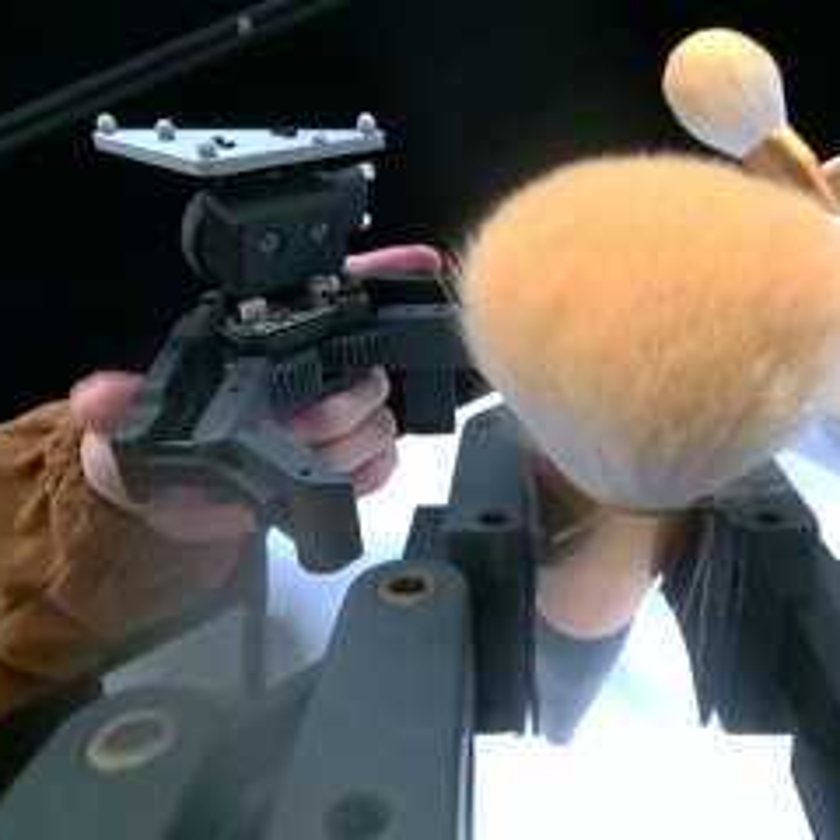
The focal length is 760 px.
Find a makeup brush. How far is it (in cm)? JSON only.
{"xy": [719, 82], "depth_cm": 29.7}
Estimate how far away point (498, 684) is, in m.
0.074
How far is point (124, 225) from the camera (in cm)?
83.5
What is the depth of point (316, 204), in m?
0.242
